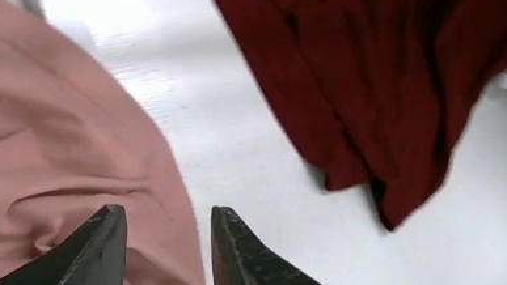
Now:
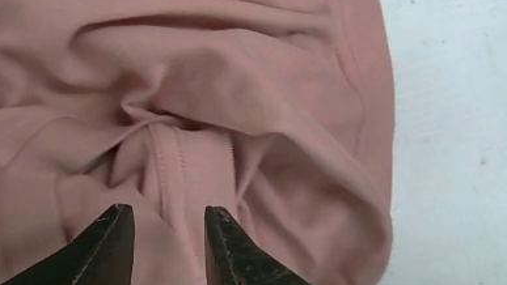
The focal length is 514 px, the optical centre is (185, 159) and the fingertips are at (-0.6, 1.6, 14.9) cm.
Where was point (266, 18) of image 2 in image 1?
[115, 185]
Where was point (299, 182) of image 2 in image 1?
[146, 280]
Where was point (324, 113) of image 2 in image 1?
[155, 235]
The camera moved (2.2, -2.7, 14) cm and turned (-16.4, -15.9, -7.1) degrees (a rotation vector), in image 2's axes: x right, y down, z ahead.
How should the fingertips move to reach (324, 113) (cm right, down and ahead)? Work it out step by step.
Same point in image 1: (155, 235)
Lens distortion: small
Corrected for the turn = (155, 235) rotated by (16.4, 15.9, 7.1) degrees = (300, 91)
Parallax in x = 300 - 324 = -24 px
Pixels from centre = 300 - 185 = 115 px
Depth = (focal length · move right - pixels from centre · move ahead) / parallax = (514 · 2.2 - 115 · 14) / (-24) = (1130.8 - 1610) / (-24) = -479.2 / (-24) = 20.0 cm
Right of the camera = (x - centre x) · depth / focal length = (324 - 185) · 20.0 / 514 = 5.4 cm
Down from the camera = (y - centre y) · depth / focal length = (113 - 159) · 20.0 / 514 = -1.8 cm
Offset = (right, down, depth) - fingertips = (5.4, -1.8, 20.0) - (-0.6, 1.6, 14.9) = (6.0, -3.4, 5.1) cm
Would the fingertips close on that exact spot? no
